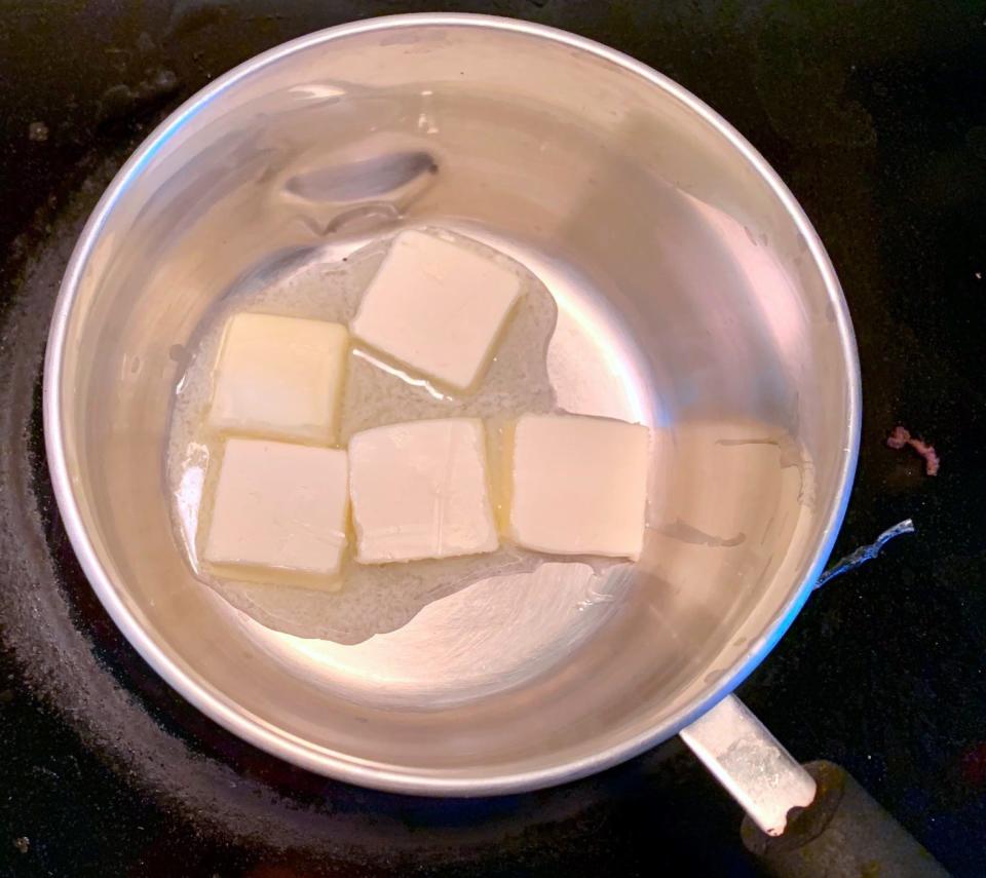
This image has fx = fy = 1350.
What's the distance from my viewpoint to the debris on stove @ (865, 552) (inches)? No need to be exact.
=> About 12 in.
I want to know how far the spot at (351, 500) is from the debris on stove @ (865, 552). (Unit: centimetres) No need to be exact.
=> They're about 12 cm apart.
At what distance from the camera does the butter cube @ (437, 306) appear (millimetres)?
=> It's roughly 308 mm from the lens.
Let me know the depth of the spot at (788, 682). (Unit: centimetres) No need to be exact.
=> Looks like 31 cm.
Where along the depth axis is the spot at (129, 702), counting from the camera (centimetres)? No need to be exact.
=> Roughly 29 cm from the viewpoint.
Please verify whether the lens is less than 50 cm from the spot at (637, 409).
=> yes
